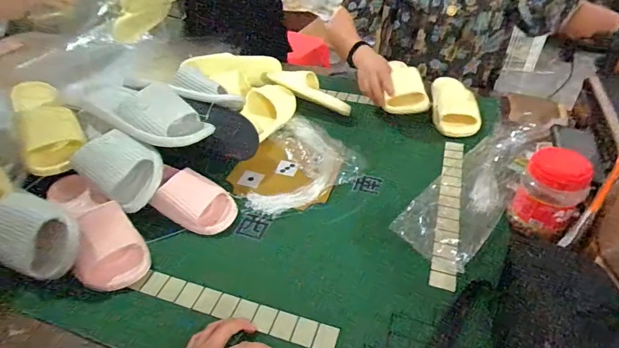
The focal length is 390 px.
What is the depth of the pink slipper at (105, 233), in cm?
62.7
